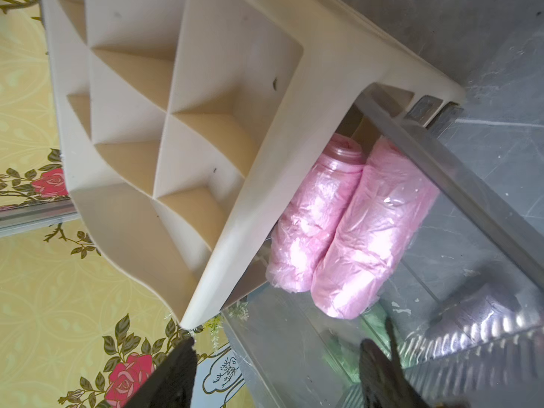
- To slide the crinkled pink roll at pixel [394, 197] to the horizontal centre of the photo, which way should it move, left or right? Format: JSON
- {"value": "left"}
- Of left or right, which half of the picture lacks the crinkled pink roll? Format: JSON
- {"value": "left"}
